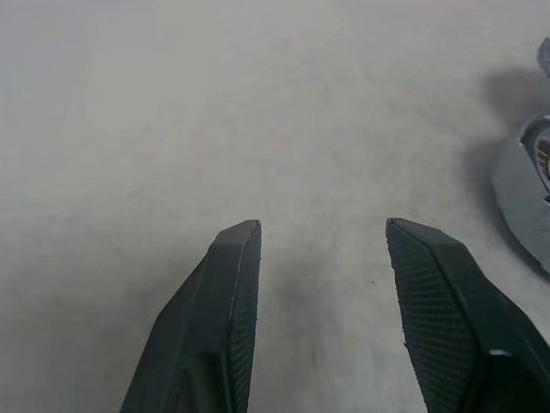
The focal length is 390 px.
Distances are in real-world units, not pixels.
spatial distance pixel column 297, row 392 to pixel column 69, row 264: 8.2 cm.
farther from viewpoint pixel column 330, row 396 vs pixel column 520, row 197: Pixel column 520, row 197.
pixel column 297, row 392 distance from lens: 10.5 cm.
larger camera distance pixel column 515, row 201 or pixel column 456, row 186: Pixel column 456, row 186.
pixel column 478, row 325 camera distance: 6.0 cm.
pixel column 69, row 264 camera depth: 12.4 cm.
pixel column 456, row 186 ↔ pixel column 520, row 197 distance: 2.9 cm.
